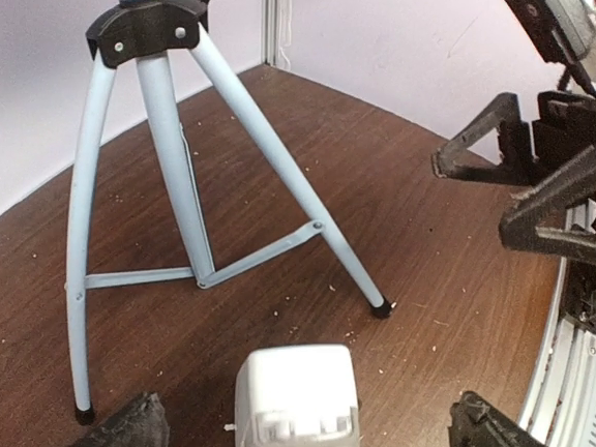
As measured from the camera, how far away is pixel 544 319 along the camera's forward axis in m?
0.344

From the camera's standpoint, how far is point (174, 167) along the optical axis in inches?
8.66

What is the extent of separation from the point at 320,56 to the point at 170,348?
67.3 cm

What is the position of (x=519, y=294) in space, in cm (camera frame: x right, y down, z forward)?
(27.7, 8.7, 36.9)

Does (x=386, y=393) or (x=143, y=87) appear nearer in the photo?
(x=143, y=87)

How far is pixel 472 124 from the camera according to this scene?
0.200m

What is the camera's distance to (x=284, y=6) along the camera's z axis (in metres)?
0.687

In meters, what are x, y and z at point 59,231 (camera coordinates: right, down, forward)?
(-0.325, 0.008, 0.399)

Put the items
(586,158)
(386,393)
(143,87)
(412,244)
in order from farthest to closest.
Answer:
(412,244) → (386,393) → (143,87) → (586,158)

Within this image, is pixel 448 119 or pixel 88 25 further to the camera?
pixel 448 119

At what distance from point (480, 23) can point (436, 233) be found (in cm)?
38.0

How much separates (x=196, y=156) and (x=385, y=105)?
0.420 metres

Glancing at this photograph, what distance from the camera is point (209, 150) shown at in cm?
51.9

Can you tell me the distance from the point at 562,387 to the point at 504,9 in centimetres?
55.6

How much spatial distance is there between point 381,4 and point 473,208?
0.420 meters

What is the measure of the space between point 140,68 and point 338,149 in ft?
1.311

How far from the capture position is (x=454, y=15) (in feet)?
1.610

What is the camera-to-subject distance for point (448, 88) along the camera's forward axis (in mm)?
586

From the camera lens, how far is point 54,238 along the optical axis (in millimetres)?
391

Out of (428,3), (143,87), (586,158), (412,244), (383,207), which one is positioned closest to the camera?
(586,158)

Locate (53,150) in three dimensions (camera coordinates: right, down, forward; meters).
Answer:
(-0.403, -0.123, 0.471)

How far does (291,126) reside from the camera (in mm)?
572
